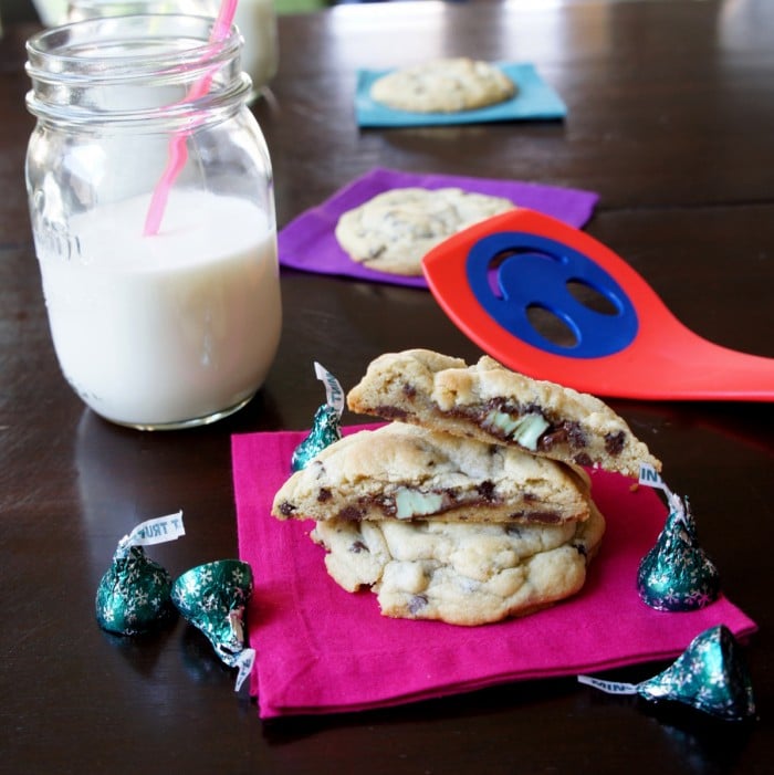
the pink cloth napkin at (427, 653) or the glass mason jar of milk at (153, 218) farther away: glass mason jar of milk
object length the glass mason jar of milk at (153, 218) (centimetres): 13.0
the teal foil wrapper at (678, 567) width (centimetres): 2.0
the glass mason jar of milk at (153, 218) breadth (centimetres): 7.6
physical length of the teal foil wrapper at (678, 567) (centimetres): 2.9
